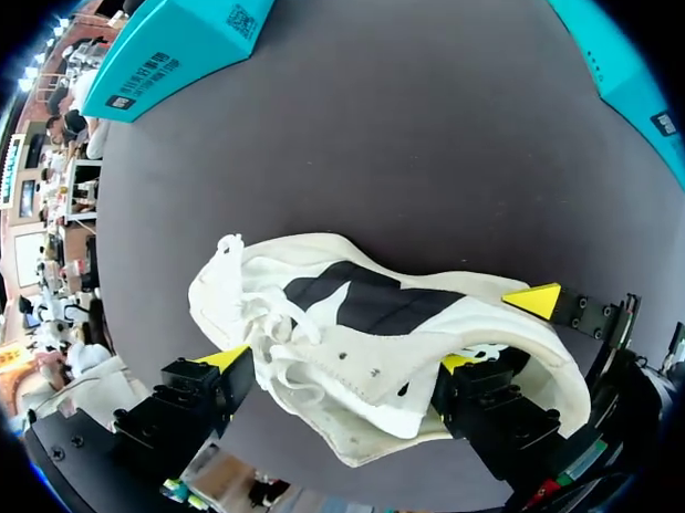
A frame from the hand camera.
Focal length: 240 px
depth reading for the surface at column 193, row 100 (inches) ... 8.4
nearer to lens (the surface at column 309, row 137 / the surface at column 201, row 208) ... surface at column 309, row 137
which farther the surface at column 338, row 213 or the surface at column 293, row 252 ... surface at column 338, row 213
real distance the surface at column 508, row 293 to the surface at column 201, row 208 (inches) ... 11.3
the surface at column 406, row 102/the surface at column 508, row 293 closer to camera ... surface at column 508, row 293
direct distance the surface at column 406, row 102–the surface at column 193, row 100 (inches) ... 10.7
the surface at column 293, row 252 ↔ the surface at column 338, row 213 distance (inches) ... 1.9
